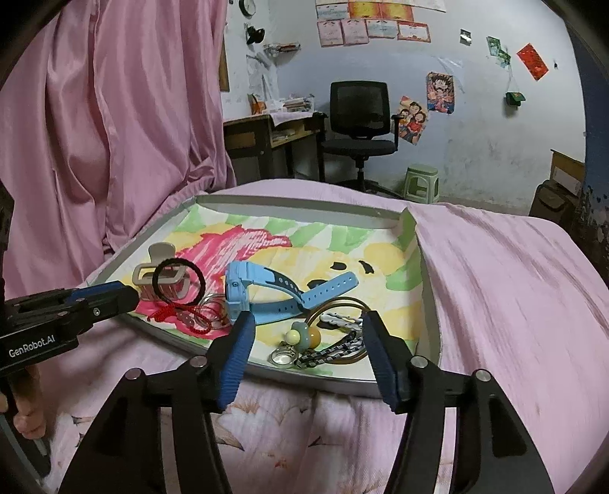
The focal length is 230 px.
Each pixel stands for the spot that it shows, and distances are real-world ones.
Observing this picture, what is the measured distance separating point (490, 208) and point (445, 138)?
31.11 inches

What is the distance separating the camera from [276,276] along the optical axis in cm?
18.1

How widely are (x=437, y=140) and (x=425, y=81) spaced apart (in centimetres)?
52.0

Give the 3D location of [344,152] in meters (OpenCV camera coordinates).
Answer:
(0.238, -0.654, 1.370)

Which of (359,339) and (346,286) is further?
(346,286)

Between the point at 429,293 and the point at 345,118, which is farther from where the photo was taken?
the point at 345,118

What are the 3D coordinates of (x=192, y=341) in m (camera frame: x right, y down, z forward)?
(-0.080, 0.060, 0.142)

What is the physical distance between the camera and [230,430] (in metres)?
0.12

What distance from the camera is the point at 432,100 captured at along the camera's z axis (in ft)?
4.53

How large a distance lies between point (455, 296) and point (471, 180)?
2072 millimetres

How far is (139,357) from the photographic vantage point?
0.15 m

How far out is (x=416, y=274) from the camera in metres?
0.22

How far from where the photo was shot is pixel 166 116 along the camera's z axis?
61.1 cm

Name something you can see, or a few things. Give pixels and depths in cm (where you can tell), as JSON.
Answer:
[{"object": "blue watch", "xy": [266, 292]}, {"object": "pink bedsheet", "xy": [514, 285]}, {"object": "black hair tie", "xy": [200, 276]}, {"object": "shallow tray", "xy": [409, 269], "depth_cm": 23.6}, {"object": "red cord bracelet", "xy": [171, 313]}, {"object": "bead charm", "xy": [304, 336], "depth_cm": 15.8}]

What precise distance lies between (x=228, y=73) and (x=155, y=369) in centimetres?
153.1

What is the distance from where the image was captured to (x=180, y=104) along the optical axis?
0.64 metres

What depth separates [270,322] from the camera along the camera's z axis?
19.4 cm

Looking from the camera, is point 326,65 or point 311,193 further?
point 326,65
